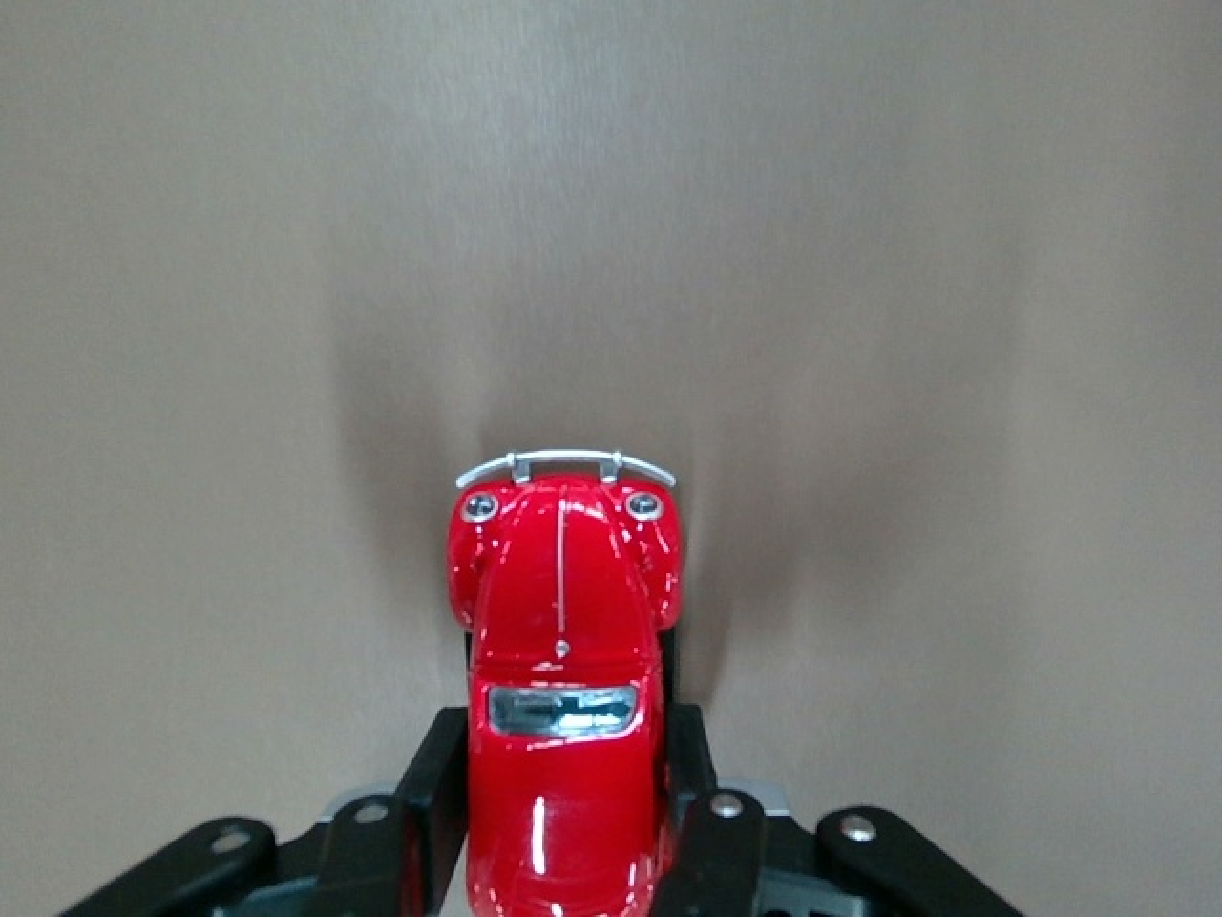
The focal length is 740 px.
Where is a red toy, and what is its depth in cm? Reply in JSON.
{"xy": [566, 543], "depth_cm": 13.2}
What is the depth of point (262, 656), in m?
0.16
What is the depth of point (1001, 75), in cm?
13.7
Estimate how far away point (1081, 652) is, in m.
0.16
